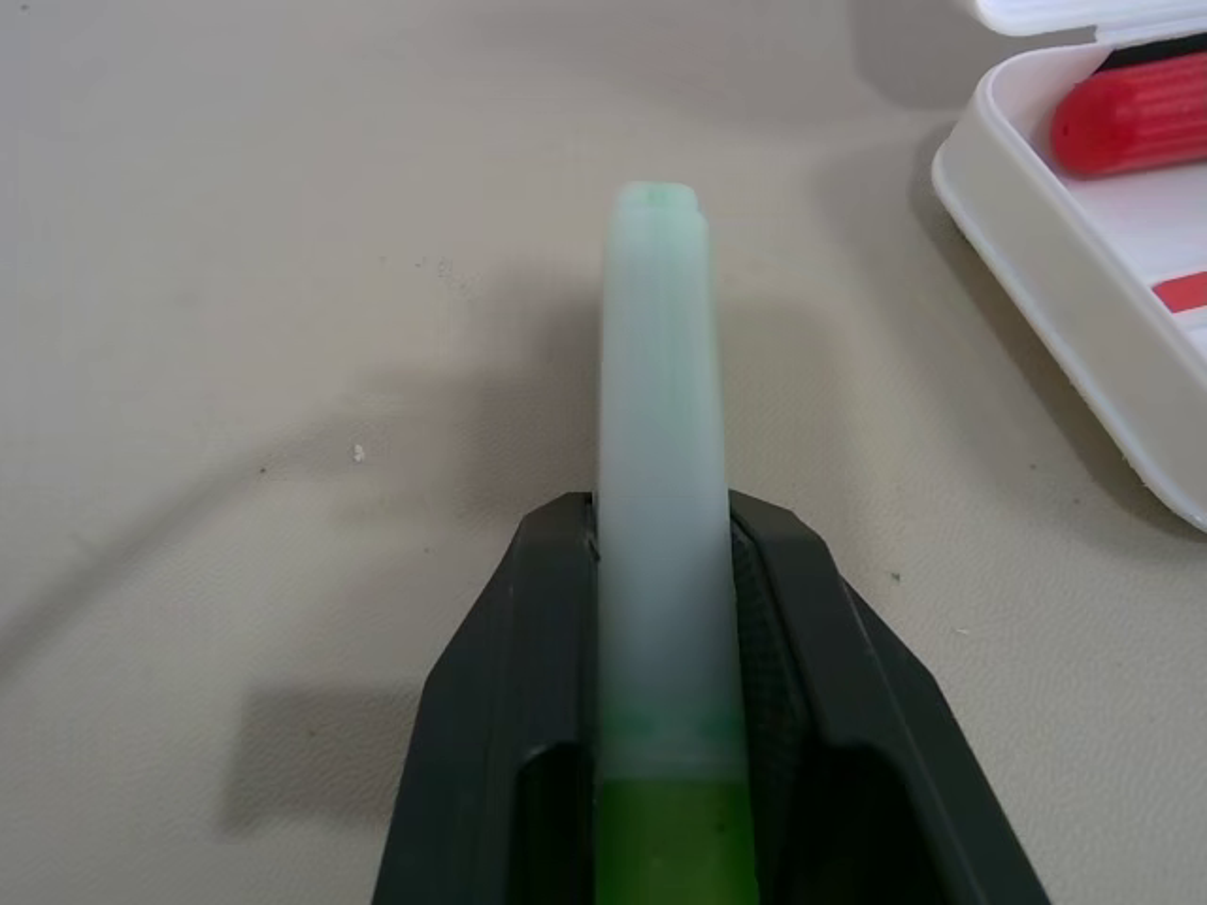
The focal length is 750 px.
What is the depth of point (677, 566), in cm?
8.1
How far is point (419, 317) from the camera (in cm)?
12.9
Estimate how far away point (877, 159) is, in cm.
15.0
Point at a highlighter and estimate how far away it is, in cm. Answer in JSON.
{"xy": [661, 472], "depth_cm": 8.7}
